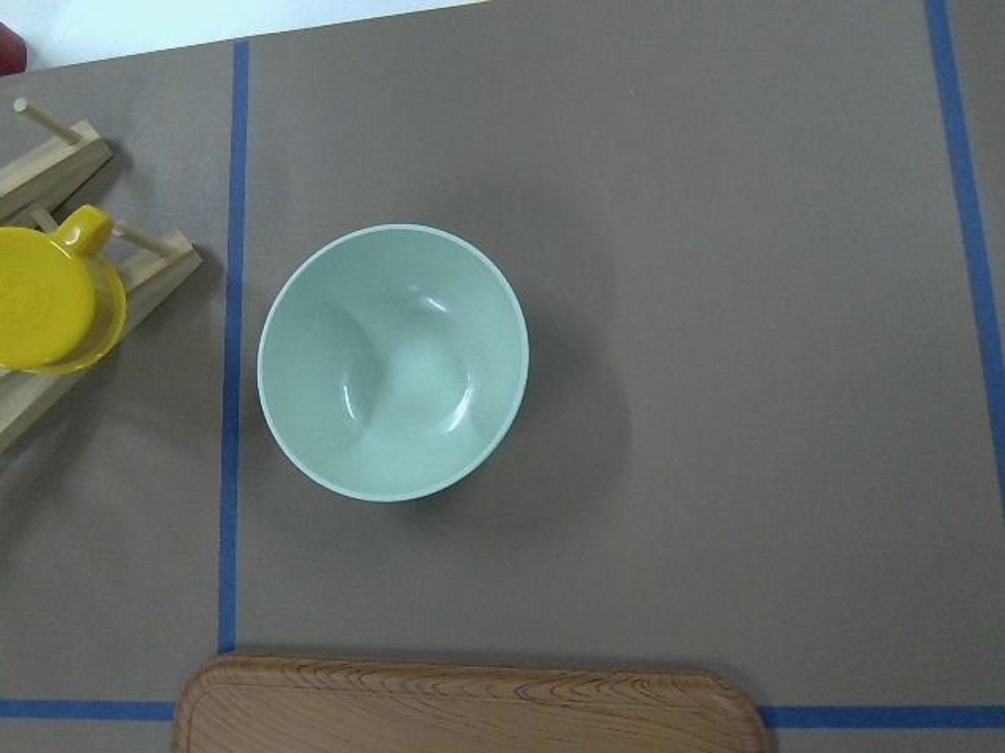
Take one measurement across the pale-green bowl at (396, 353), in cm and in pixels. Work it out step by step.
Actual size ≈ 13.4 cm
Edges: (293, 462), (492, 263)
Apparent size = √((492 - 293)² + (462 - 263)²) = 281 px
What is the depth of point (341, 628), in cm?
38.8
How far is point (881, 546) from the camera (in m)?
0.351
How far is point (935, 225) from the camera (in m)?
0.370
